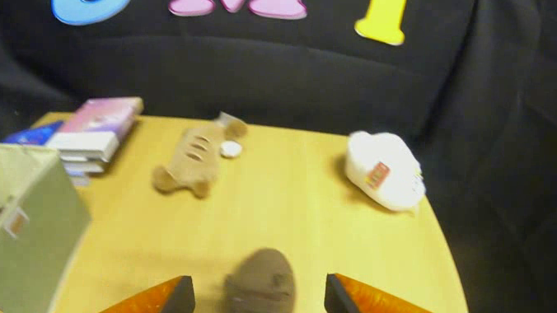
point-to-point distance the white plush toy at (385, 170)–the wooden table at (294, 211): 17.8 cm.
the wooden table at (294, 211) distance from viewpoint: 46.9 cm.
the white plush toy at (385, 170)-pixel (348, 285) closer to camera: Pixel (348, 285).
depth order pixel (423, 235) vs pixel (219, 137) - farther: Pixel (219, 137).
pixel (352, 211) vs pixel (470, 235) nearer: Pixel (352, 211).
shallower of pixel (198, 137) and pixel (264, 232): Pixel (264, 232).
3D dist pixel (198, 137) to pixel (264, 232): 25.9 cm.
